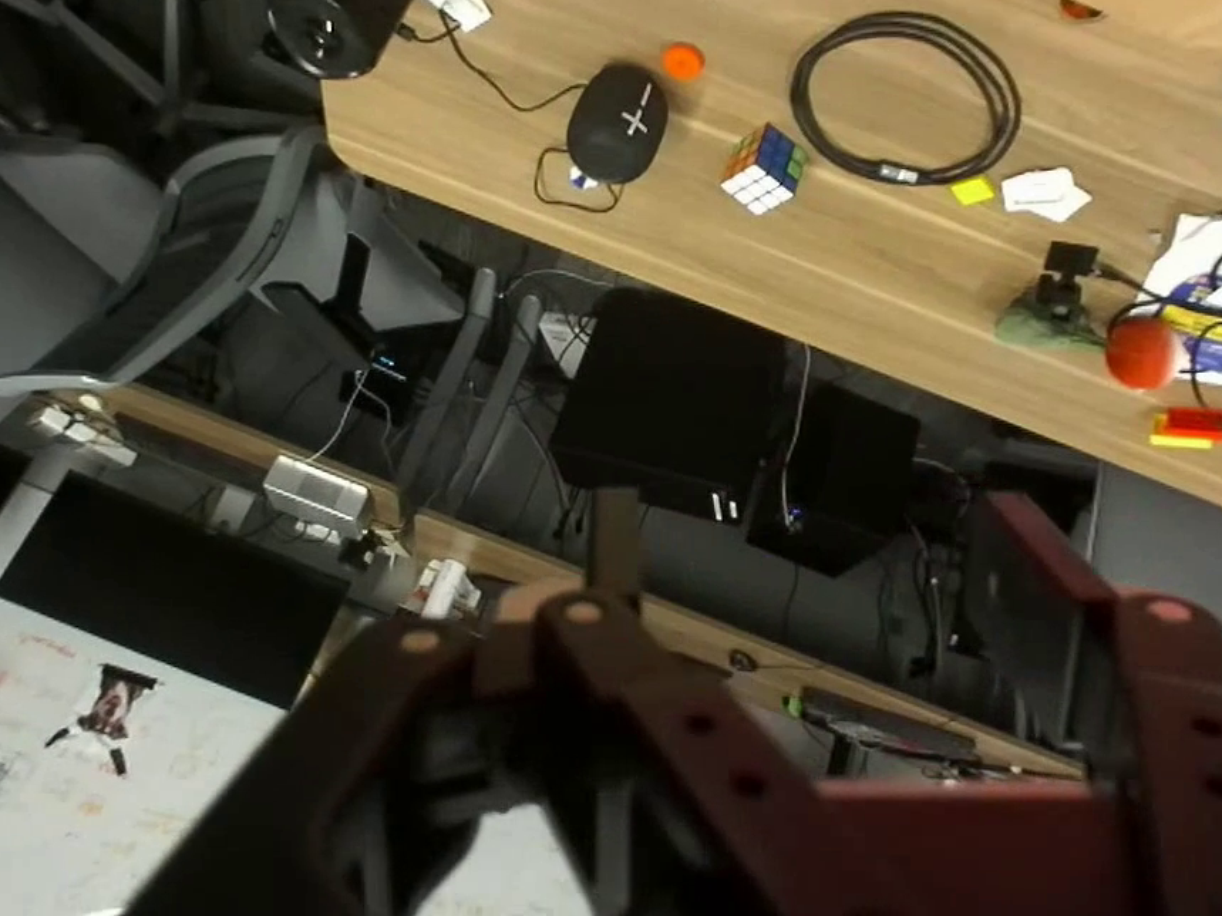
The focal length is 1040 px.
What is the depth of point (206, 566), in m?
2.90
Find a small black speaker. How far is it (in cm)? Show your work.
Position in the image: (618, 125)
Edges: (595, 180), (642, 64)
Span in pixels = sqrt((642 - 595)^2 + (180 - 64)^2) = 125 px
Real span ≈ 12.7 cm
Distance = focal length * real span / span in pixels = 1040 * 12.7 / 125 = 105.7 cm
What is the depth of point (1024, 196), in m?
1.05
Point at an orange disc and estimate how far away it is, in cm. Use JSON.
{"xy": [684, 60], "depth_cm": 103.6}
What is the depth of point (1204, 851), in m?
0.08
